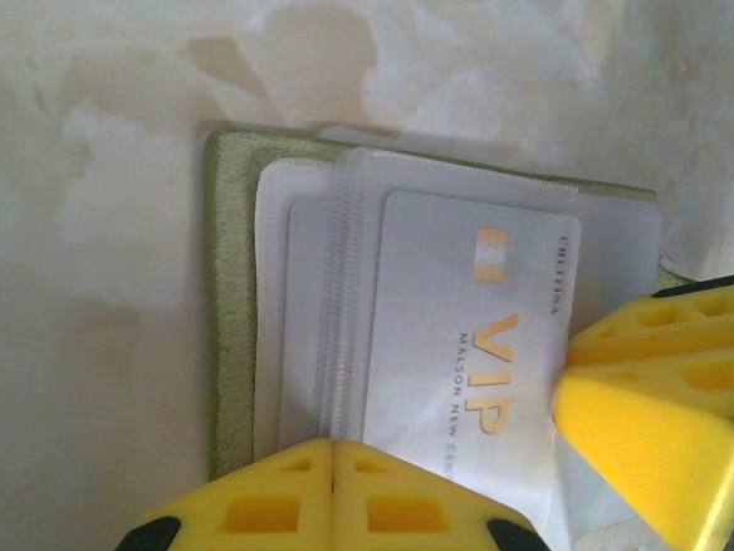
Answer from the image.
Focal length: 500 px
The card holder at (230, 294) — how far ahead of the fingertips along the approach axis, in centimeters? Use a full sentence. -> In the pointing direction, the distance still to close between the jaws and the card holder at (230, 294) is 0.7 cm.
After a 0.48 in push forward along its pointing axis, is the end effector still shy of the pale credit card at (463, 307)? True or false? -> True.
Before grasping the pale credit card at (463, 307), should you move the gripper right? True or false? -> True.
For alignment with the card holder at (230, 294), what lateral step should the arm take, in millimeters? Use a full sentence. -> Taken left-right from the claw, the card holder at (230, 294) is located 18 mm to the left.
